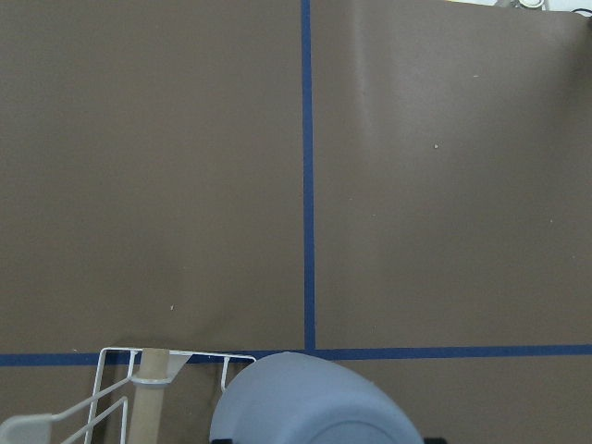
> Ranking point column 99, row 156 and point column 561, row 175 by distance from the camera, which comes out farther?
Point column 561, row 175, I'd say.
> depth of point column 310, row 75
I'd estimate 45.4 cm.
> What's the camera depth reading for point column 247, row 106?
About 43.6 cm from the camera.
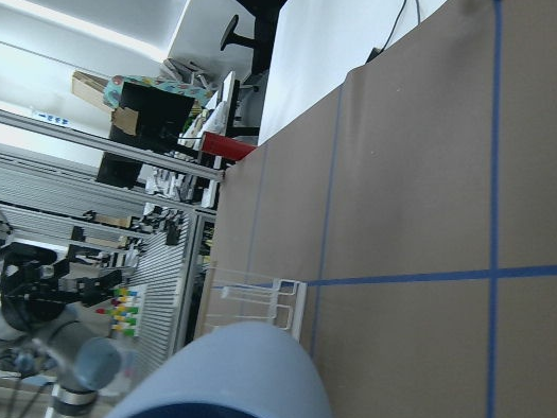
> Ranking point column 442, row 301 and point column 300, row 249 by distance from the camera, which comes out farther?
Point column 300, row 249, I'd say.
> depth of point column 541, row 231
I'd estimate 52.8 cm.
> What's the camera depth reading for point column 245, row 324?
About 17.6 cm from the camera.
